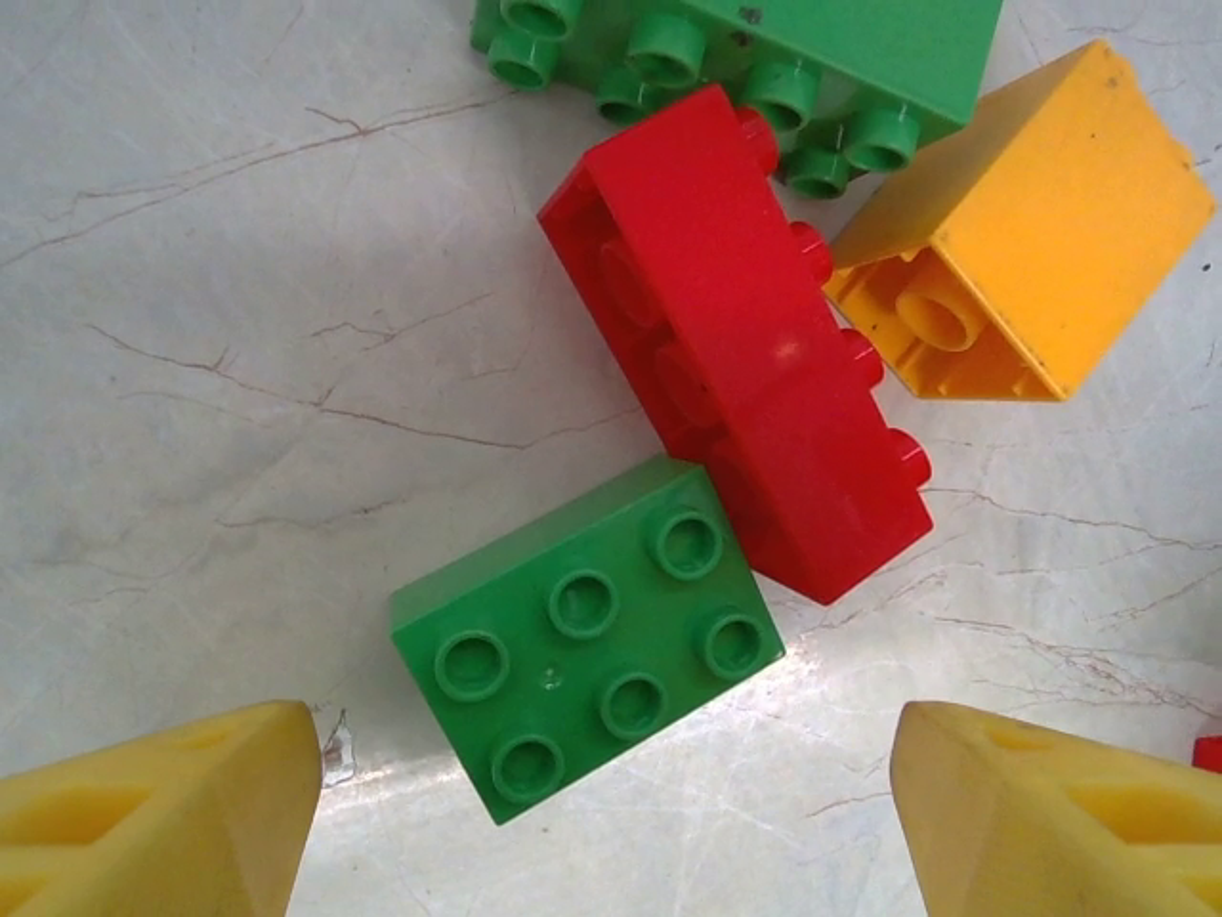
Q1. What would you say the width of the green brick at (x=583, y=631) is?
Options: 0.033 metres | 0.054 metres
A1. 0.033 metres

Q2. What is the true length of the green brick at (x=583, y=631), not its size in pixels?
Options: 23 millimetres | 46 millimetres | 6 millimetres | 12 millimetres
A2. 46 millimetres

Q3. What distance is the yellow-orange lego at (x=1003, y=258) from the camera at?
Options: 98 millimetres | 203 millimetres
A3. 98 millimetres

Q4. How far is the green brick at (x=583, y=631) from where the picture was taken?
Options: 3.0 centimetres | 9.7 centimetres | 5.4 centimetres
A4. 9.7 centimetres

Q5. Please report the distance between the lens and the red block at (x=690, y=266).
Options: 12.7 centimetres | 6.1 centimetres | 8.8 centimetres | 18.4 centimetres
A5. 8.8 centimetres

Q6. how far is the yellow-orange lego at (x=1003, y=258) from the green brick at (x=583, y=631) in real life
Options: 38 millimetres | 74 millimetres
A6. 74 millimetres

